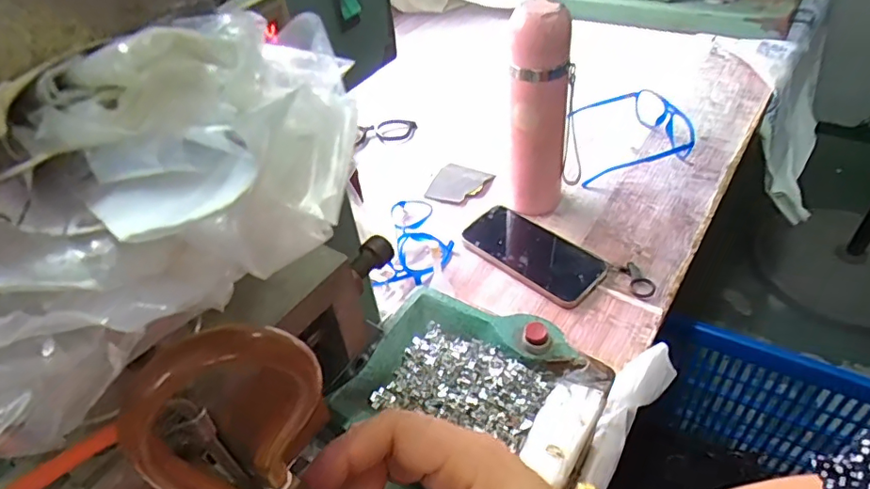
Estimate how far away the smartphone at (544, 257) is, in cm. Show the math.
Opposite edges: (472, 222), (593, 289)
Physical size parallel to the image plane ≈ 15.7 cm
Apparent size = √((593 − 472)² + (289 − 222)²) = 138 px
Focal length ≈ 530 px
Depth = focal length × physical size ÷ apparent size = 530 × 15.7 ÷ 138 = 60.3 cm
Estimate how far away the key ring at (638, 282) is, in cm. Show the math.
Opposite edges: (622, 266), (651, 296)
Physical size parallel to the image plane ≈ 4.5 cm
Apparent size = √((651 − 622)² + (296 − 266)²) = 42 px
Depth = focal length × physical size ÷ apparent size = 530 × 4.5 ÷ 42 = 56.8 cm
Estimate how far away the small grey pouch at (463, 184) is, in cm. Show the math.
Opposite edges: (424, 196), (494, 176)
Physical size parallel to the image plane ≈ 9.9 cm
Apparent size = √((494 − 424)² + (196 − 176)²) = 73 px
Depth = focal length × physical size ÷ apparent size = 530 × 9.9 ÷ 73 = 71.9 cm
